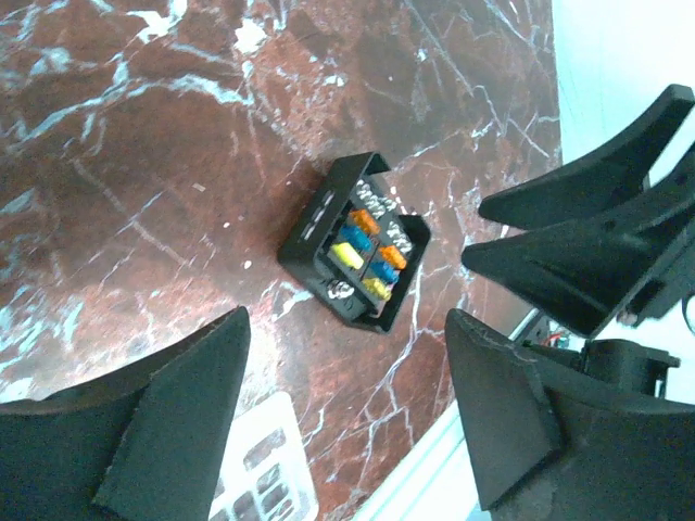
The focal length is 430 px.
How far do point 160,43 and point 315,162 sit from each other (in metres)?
0.104

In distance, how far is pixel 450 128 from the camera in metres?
0.380

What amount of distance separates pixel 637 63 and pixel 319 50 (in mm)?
525

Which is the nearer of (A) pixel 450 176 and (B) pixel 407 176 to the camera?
(B) pixel 407 176

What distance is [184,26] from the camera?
0.652 ft

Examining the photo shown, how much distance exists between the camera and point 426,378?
0.367m

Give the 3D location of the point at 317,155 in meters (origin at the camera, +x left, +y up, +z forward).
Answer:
(0.019, 0.066, 0.265)

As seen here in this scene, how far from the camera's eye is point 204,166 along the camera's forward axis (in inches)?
8.24

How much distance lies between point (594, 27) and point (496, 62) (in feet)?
0.815

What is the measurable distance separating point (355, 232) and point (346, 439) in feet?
0.487

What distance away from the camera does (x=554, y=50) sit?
572 millimetres

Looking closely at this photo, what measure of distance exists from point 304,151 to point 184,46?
0.277 ft

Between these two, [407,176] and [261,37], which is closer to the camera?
[261,37]

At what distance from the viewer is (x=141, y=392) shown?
7.7cm

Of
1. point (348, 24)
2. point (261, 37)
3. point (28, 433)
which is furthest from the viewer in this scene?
point (348, 24)

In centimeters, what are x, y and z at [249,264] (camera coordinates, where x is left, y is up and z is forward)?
(5.4, -0.1, 23.1)

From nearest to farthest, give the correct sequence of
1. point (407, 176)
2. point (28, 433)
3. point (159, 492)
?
1. point (28, 433)
2. point (159, 492)
3. point (407, 176)

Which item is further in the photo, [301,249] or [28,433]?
[301,249]

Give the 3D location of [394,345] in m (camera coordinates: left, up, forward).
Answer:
(-0.036, -0.065, 0.332)

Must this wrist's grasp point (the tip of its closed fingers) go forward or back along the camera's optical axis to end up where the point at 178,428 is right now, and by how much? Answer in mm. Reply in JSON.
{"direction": "back", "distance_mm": 61}

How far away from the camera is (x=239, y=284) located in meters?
0.227

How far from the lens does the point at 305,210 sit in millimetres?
256

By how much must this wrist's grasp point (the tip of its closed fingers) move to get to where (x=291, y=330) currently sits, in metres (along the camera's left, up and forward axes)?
(0.028, -0.023, 0.105)

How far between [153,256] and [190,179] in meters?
0.041

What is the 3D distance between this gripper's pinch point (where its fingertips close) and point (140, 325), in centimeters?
9.7

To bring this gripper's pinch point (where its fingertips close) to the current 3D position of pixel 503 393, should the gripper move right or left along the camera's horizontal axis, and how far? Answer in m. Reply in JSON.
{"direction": "right", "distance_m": 0.041}

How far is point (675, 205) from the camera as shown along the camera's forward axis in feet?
0.537
